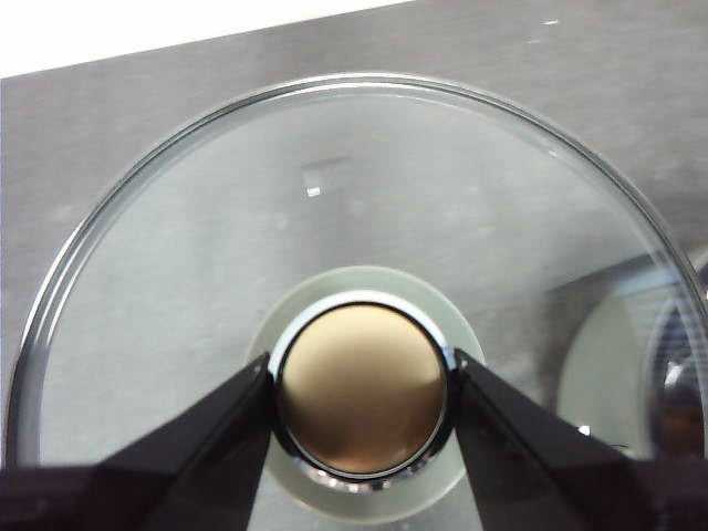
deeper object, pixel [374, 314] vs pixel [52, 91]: Pixel [52, 91].
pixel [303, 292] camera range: 12.9 cm.
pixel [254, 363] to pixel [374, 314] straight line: 3.1 cm.
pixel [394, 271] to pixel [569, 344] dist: 32.0 cm.
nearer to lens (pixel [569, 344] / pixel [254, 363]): Pixel [254, 363].
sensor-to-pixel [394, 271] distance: 12.9 cm.
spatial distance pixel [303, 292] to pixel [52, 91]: 49.9 cm.
